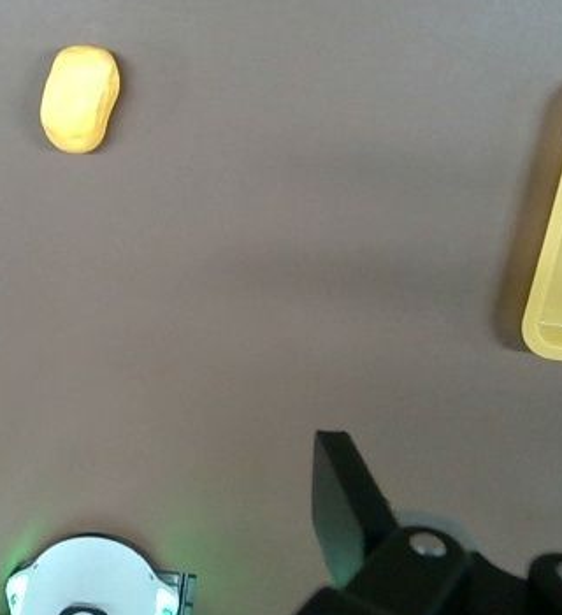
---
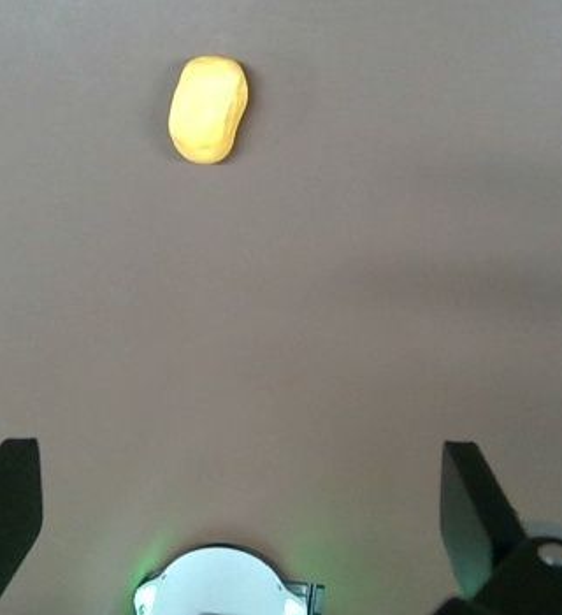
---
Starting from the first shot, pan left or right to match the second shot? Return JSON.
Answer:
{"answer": "left"}
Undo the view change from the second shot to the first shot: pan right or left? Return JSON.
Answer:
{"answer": "left"}
